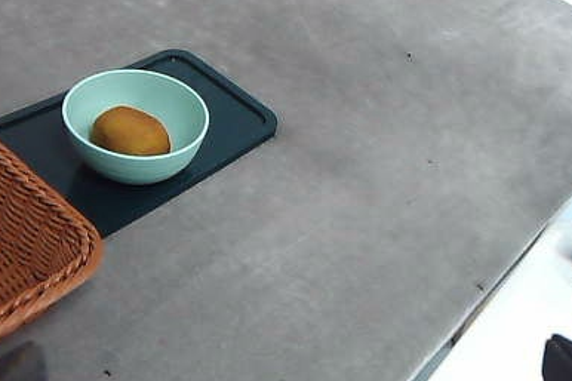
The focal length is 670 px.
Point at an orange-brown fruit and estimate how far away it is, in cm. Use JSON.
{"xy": [131, 132], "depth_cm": 57.0}
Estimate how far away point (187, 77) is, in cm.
71.7
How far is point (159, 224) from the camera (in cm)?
57.0
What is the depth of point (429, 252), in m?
0.61
